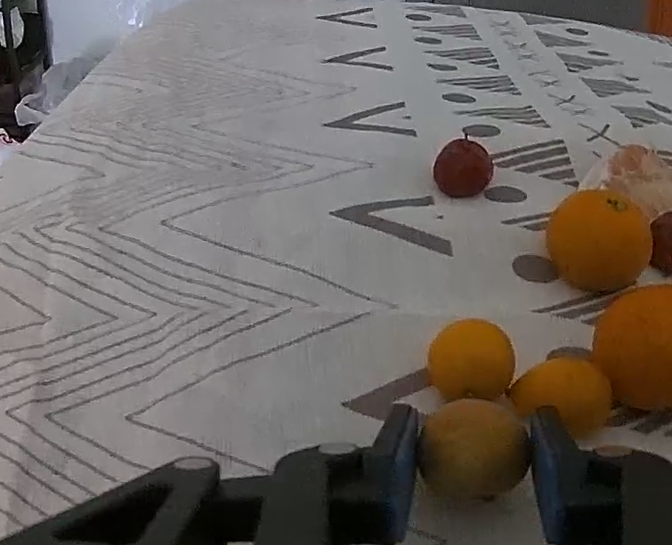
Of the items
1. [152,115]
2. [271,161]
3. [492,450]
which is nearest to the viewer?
[492,450]

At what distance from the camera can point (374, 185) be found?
27.1cm

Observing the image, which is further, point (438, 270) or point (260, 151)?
point (260, 151)

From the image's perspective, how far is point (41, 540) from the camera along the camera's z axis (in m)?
0.07

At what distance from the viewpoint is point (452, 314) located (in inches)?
8.44

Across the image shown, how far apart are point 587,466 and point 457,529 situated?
6.1 cm

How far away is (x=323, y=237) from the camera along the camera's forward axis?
243mm

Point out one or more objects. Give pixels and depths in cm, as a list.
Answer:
- lone red fruit (460,167): 26.5 cm
- large orange (663,345): 16.8 cm
- patterned tablecloth (147,241): 23.8 cm
- small yellow-green fruit (473,447): 13.2 cm

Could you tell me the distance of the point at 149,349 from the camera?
0.20 metres

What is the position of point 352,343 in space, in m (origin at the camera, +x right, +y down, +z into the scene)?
(0.005, 0.022, 0.203)

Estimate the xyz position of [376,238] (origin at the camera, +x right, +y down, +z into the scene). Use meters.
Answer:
(0.015, -0.012, 0.243)

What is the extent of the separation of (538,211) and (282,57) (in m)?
0.20

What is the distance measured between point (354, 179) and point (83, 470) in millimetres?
163

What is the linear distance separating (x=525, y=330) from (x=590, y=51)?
305mm

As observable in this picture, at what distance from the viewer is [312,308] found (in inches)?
8.42

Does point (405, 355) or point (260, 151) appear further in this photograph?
point (260, 151)

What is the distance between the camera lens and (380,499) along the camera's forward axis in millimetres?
98

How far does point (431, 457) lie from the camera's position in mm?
136
